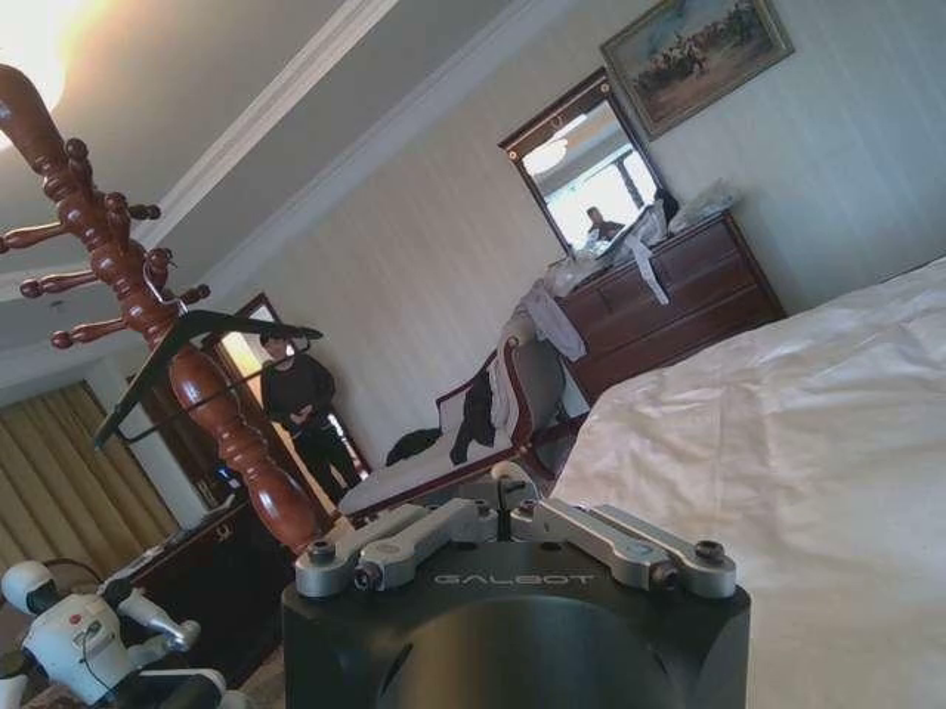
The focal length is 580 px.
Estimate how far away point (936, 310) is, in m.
1.13
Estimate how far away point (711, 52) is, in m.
3.07
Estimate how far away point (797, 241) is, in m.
3.18
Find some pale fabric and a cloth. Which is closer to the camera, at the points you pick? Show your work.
Pale fabric: pixel (80, 502), depth: about 469.5 cm
Cloth: pixel (553, 324), depth: about 332.3 cm
Compare the depths: 332.3 < 469.5
Closer to the camera: cloth
